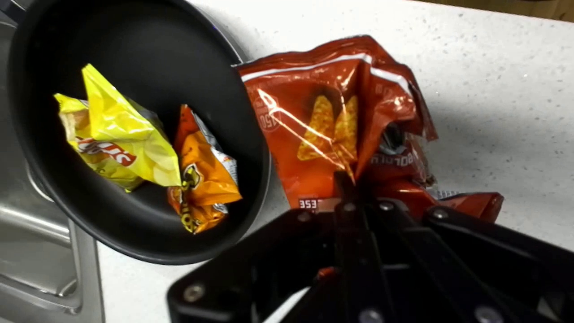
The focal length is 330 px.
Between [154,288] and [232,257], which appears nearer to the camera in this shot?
[232,257]

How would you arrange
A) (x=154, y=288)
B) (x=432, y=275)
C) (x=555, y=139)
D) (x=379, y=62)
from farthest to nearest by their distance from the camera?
(x=154, y=288), (x=555, y=139), (x=379, y=62), (x=432, y=275)

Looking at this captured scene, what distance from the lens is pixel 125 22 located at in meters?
0.325

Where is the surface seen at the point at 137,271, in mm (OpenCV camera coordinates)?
(-210, 152, 454)

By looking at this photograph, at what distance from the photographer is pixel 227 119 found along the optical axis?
330mm

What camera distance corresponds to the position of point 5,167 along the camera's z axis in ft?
1.752

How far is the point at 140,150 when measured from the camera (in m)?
0.315

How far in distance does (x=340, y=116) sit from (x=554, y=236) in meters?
0.273

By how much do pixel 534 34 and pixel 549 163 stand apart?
0.107 meters

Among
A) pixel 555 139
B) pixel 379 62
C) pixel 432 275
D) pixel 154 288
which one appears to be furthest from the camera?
pixel 154 288

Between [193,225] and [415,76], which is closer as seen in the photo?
[415,76]

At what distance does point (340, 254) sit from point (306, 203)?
2.67 inches

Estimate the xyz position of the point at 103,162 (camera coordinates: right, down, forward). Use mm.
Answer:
(-190, 1, 338)

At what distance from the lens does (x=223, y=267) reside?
96mm

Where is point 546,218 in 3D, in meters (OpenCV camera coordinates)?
(0.227, 0.051, 0.291)

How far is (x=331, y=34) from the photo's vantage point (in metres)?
0.287

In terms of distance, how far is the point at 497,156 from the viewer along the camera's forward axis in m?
0.285

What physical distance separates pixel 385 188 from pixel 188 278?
0.320ft

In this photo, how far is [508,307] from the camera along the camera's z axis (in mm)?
79

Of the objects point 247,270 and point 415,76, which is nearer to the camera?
point 247,270

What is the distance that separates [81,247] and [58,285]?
10.6 centimetres

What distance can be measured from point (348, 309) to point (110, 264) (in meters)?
0.485

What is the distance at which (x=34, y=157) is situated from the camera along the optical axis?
0.356 m
